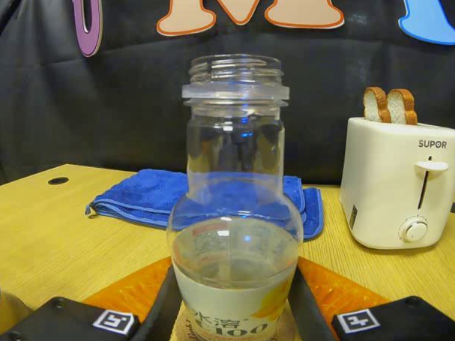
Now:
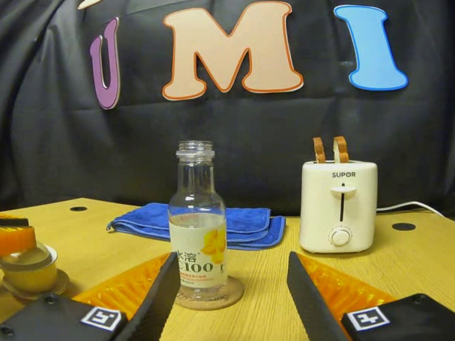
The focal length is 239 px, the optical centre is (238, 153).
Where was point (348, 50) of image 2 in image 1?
out of view
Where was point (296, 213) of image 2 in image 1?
[331, 183]
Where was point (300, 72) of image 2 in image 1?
[339, 8]
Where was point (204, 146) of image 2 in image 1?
[256, 75]
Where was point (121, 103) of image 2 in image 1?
[105, 47]
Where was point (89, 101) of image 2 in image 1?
[70, 51]
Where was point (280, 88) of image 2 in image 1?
[315, 23]
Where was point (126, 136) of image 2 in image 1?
[113, 86]
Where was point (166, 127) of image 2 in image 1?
[162, 69]
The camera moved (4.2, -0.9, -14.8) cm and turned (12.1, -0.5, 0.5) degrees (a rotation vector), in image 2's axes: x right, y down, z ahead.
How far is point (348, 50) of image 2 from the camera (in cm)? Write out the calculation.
Same point in image 1: out of view, so can't triangulate
Depth ≈ 51.7 cm
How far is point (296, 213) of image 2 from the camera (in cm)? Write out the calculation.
Same point in image 1: (331, 183)
Lens distortion: too large to triangulate
Depth ≈ 59.0 cm
